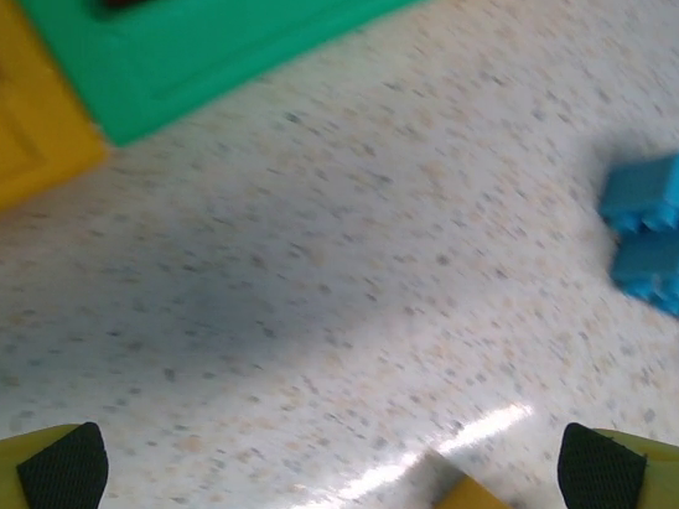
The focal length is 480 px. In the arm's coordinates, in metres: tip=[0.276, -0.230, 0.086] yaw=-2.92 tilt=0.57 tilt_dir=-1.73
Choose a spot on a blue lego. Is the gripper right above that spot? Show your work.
Blue lego: pixel (670, 192)
Where the gripper would land: (282, 385)
Offset right in the picture ≈ 0.128 m
Offset up in the picture ≈ 0.067 m
Picture right, in the arm's axes = (cos(yaw), sin(yaw)) = (cos(-2.92), sin(-2.92)) = (-0.976, -0.220)
Picture up, in the arm's axes = (-sin(yaw), cos(yaw)) = (0.220, -0.976)
Move = offset right × picture right + offset up × picture up = 0.128 × (-0.976, -0.220) + 0.067 × (0.220, -0.976) = (-0.110, -0.094) m
Goal = tip + move = (0.276, -0.230) + (-0.110, -0.094) = (0.166, -0.324) m
Length of the move = √((-0.110)² + (-0.094)²) = 0.145 m
Lined up (within 0.02 m)? 0.145 ≥ 0.02, so no
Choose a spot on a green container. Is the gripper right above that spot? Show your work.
Green container: pixel (150, 60)
Where the gripper would land: (282, 385)
Offset right in the picture ≈ -0.039 m
Offset up in the picture ≈ 0.089 m
Picture right, in the arm's axes = (cos(yaw), sin(yaw)) = (cos(-2.92), sin(-2.92)) = (-0.976, -0.220)
Picture up, in the arm's axes = (-sin(yaw), cos(yaw)) = (0.220, -0.976)
Move = offset right × picture right + offset up × picture up = -0.039 × (-0.976, -0.220) + 0.089 × (0.220, -0.976) = (0.058, -0.078) m
Goal = tip + move = (0.276, -0.230) + (0.058, -0.078) = (0.334, -0.308) m
Length of the move = √(0.058² + (-0.078)²) = 0.097 m
Lined up (within 0.02 m)? 0.097 ≥ 0.02, so no
